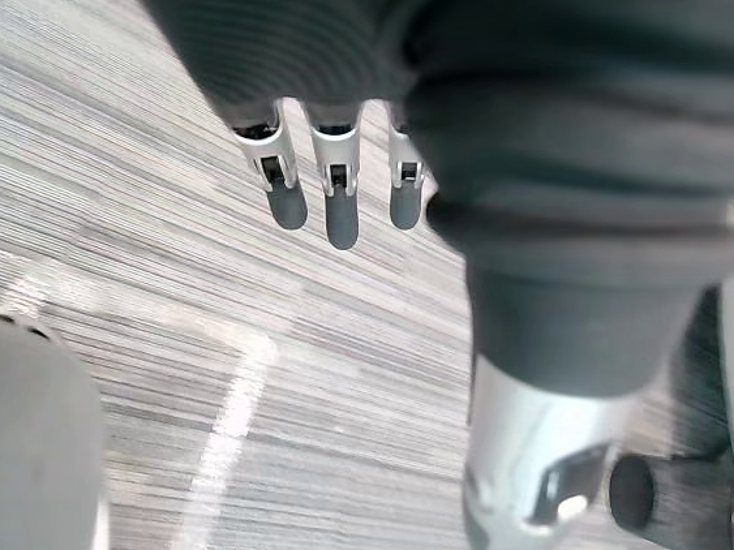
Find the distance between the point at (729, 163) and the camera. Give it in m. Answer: 0.062
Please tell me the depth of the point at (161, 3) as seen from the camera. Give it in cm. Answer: 6.7
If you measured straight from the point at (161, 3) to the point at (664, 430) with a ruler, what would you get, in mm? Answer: 1334
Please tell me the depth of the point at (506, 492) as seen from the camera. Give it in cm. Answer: 6.2
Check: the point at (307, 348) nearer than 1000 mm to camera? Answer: Yes
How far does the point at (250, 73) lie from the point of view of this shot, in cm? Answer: 8.3
